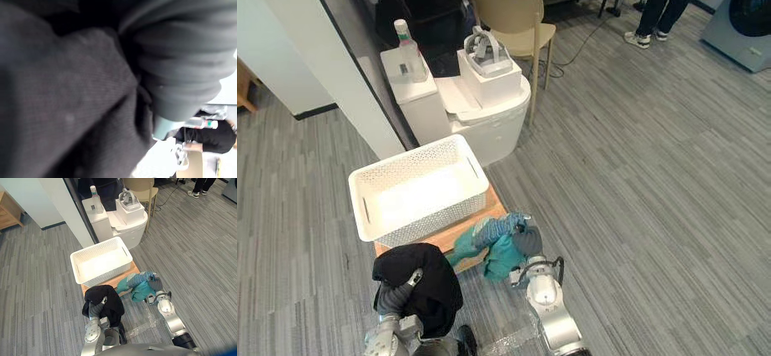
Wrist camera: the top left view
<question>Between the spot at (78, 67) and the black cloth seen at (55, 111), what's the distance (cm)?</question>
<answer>approx. 2.6 centimeters</answer>
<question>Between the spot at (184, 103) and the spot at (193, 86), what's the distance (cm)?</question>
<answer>approx. 1.4 centimeters</answer>
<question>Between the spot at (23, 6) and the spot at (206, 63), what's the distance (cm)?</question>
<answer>approx. 11.3 centimeters</answer>
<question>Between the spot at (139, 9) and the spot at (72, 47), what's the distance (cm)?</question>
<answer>approx. 4.0 centimeters</answer>
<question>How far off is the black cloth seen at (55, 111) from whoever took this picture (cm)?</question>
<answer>approx. 5.2 centimeters</answer>
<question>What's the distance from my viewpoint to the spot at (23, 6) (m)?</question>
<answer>approx. 0.067 meters</answer>
